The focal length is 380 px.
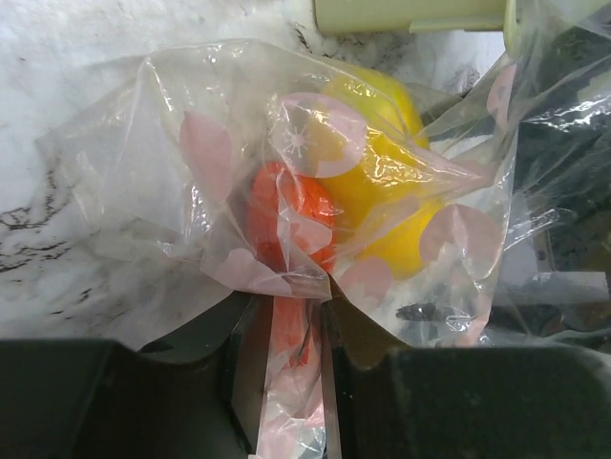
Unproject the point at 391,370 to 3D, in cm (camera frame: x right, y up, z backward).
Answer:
(0.7, -1.2, -3.3)

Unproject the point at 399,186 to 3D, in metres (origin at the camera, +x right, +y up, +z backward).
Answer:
(0.034, 0.017, -0.139)

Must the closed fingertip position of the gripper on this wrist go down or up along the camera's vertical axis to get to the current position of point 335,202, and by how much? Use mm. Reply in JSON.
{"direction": "up", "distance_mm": 30}

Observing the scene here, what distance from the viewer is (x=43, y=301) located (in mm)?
103

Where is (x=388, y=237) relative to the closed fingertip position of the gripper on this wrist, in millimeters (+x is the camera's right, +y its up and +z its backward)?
(37, 17, 7)

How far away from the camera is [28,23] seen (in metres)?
0.088

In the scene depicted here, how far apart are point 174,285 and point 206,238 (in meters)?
0.021

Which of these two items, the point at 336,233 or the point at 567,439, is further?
the point at 336,233

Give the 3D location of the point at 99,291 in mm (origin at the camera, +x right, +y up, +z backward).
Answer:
(-65, -18, -115)

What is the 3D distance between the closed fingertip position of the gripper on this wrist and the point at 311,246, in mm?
24

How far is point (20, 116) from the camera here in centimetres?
9.0

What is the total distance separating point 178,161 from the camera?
128 mm

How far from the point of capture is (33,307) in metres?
0.102

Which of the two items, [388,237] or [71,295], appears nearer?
[71,295]

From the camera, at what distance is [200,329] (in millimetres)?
86

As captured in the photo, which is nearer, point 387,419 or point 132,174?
point 387,419

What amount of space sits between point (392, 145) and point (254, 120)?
0.056m

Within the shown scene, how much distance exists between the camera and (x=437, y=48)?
28.2 cm

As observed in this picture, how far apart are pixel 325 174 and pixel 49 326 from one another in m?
0.098

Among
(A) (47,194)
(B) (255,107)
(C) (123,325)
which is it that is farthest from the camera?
(B) (255,107)

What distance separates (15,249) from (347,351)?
0.291ft

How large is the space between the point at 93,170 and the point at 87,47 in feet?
0.107

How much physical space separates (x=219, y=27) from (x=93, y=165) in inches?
2.55

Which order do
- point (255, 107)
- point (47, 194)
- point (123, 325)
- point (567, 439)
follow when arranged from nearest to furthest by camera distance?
point (567, 439) → point (47, 194) → point (123, 325) → point (255, 107)

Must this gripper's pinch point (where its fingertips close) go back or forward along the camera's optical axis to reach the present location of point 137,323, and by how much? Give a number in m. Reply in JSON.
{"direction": "back", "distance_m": 0.021}

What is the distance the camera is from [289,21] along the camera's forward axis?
155 millimetres

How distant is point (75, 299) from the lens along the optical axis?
0.110 metres
